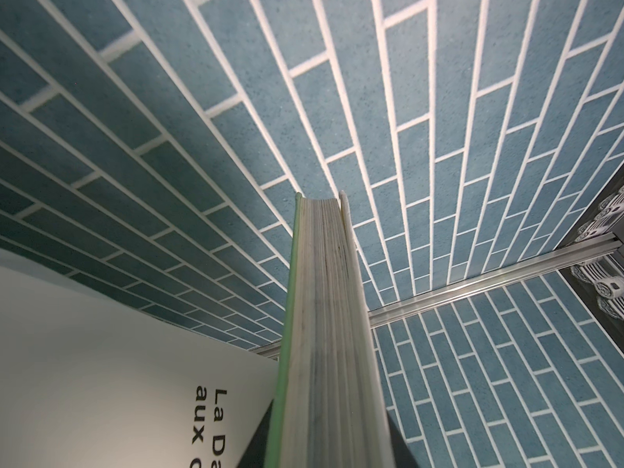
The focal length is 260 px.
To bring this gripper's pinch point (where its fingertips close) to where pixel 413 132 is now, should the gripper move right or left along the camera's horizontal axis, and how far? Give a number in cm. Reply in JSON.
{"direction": "right", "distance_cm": 10.8}

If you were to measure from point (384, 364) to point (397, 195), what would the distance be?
1.432ft

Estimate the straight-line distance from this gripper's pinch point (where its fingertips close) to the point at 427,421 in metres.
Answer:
0.590

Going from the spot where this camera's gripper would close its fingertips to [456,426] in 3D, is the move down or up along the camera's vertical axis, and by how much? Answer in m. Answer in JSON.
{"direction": "down", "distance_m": 0.315}

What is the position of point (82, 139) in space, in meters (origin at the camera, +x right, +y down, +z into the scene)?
(-0.200, -0.076, 0.247)

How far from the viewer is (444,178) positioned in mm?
349

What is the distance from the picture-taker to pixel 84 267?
1.208 feet

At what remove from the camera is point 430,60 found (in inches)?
9.40

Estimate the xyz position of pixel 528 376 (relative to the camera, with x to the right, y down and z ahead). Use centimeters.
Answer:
(44.7, 27.3, 49.2)

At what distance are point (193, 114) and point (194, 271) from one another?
24.1cm

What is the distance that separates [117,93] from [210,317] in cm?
41.2

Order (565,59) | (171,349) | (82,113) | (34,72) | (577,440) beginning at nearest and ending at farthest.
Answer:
(171,349)
(34,72)
(82,113)
(565,59)
(577,440)

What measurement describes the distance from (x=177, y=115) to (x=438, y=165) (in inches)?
11.49

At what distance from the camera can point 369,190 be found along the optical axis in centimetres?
34.6

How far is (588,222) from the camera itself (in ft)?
1.634

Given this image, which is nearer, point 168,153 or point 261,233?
point 168,153

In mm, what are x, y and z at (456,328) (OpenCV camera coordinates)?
(347, 212, 591)

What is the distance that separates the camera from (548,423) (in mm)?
444

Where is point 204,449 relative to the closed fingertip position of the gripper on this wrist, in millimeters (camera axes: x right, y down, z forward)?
(-66, 57, 56)

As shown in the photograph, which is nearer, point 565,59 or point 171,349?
point 171,349

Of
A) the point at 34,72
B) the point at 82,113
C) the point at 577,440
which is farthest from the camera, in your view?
the point at 577,440

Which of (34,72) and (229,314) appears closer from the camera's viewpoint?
(34,72)

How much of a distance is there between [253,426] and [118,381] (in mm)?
109

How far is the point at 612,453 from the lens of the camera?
1.295ft

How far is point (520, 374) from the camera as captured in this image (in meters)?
0.499

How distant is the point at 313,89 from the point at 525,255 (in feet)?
1.987

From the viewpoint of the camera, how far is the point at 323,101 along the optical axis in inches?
9.93
